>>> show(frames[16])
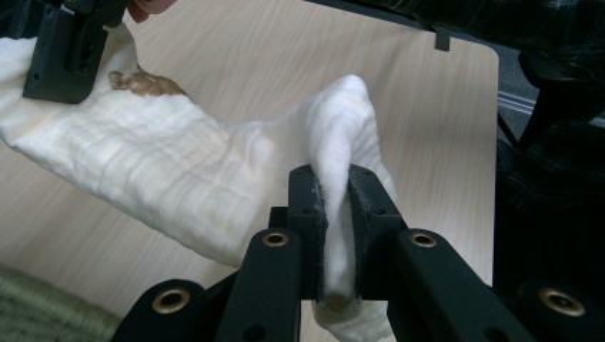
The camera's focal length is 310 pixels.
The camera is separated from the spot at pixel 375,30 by 47.4 centimeters.
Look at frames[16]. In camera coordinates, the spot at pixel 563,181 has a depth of 39.8 centimeters.
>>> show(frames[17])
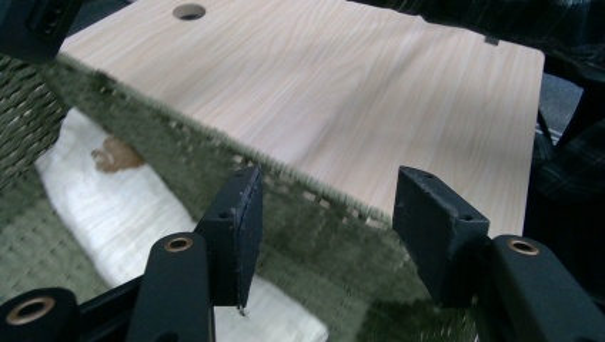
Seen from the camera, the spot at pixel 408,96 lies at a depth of 40.8 centimeters.
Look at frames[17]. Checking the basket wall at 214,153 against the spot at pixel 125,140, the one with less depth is the basket wall at 214,153.
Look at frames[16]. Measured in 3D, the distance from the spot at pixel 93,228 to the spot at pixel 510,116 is 145.8 centimeters.
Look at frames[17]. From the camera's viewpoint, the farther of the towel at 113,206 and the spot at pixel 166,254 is the towel at 113,206.
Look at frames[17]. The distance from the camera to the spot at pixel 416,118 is 38.6 centimeters.
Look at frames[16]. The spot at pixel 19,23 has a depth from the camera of 12.8 centimeters.
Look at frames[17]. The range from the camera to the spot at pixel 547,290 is 5.6 centimeters.
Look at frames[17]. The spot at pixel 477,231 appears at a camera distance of 7.2 centimeters.
